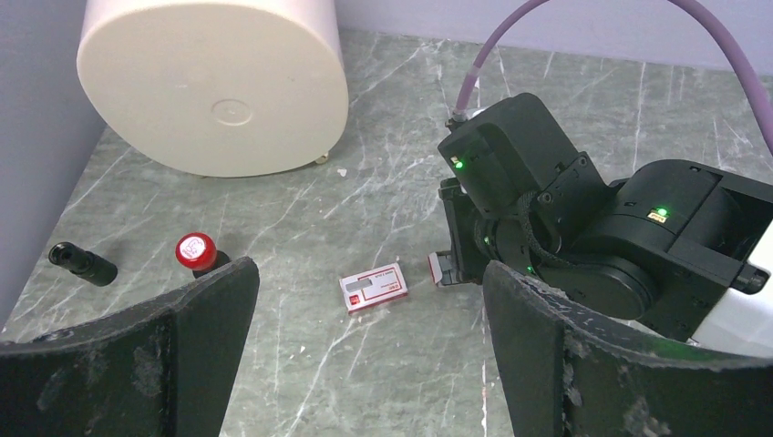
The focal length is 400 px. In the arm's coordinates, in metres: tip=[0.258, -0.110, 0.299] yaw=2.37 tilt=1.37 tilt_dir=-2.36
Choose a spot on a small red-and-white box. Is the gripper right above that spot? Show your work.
Small red-and-white box: at (371, 287)
Spot straight below the gripper: (356, 369)
Offset right in the image ≈ 0.012 m
Offset up in the image ≈ 0.082 m
Image right, in the arm's axes = (cos(yaw), sin(yaw)) = (cos(2.37), sin(2.37)) = (-0.717, 0.697)
Image up, in the arm's axes = (-sin(yaw), cos(yaw)) = (-0.697, -0.717)
Move = offset right × image right + offset up × image up = 0.012 × (-0.717, 0.697) + 0.082 × (-0.697, -0.717) = (-0.066, -0.050) m
Target = tip + move = (0.258, -0.110) + (-0.066, -0.050) = (0.192, -0.160) m
Length of the move = √((-0.066)² + (-0.050)²) = 0.083 m
Lined up (within 0.02 m)? 0.083 ≥ 0.02, so no
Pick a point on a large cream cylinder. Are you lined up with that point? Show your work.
Large cream cylinder: at (213, 79)
Spot straight below the gripper: (356, 369)
Offset right in the image ≈ -0.136 m
Offset up in the image ≈ 0.210 m
Image right, in the arm's axes = (cos(yaw), sin(yaw)) = (cos(2.37), sin(2.37)) = (-0.717, 0.697)
Image up, in the arm's axes = (-sin(yaw), cos(yaw)) = (-0.697, -0.717)
Move = offset right × image right + offset up × image up = -0.136 × (-0.717, 0.697) + 0.210 × (-0.697, -0.717) = (-0.049, -0.245) m
Target = tip + move = (0.258, -0.110) + (-0.049, -0.245) = (0.209, -0.355) m
Length of the move = √((-0.049)² + (-0.245)²) = 0.250 m
Lined up (within 0.02 m)? 0.250 ≥ 0.02, so no
